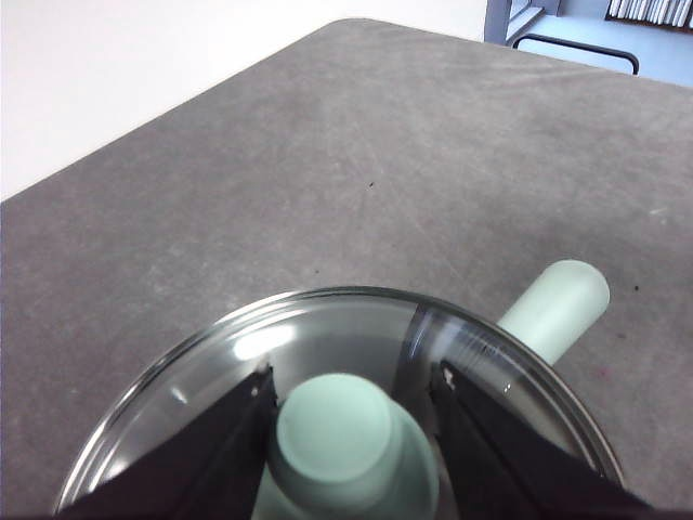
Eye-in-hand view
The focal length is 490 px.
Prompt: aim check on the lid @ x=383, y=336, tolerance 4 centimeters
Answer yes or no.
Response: yes

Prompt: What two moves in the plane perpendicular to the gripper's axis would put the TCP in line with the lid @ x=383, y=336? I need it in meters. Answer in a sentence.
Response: Aligning the claw with the lid @ x=383, y=336 in the gripper's own frame takes 0.01 meters right and 0.02 meters down.

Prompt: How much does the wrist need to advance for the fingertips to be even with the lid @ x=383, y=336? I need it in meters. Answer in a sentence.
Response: The axial distance from the jaws to the lid @ x=383, y=336 is 0.06 meters.

